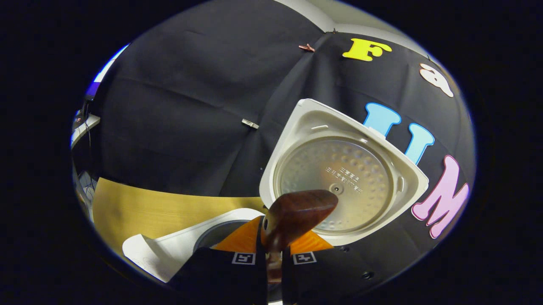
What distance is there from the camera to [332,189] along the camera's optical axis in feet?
0.59

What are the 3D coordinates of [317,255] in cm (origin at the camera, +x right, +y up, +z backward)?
(2.8, -7.1, -6.0)

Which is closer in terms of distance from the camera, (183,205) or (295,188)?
(295,188)

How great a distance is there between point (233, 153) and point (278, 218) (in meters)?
0.88

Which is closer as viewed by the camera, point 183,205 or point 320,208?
point 320,208

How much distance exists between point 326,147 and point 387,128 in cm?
49.2

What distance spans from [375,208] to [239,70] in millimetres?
833

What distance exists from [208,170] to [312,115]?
0.90 metres

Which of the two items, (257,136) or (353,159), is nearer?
(353,159)

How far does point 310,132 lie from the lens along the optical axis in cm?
18.7

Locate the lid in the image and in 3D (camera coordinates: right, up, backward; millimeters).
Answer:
(339, 178), at (94, -36, -174)

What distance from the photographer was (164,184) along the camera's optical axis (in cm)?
74.3

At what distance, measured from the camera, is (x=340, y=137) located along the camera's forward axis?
15.9 cm

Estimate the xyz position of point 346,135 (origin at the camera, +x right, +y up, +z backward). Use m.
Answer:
(0.093, 0.029, -0.153)

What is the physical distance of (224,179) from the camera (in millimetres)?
949

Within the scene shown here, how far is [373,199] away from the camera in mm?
144

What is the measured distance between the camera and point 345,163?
0.17 m

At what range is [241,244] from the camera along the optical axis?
0.08 metres
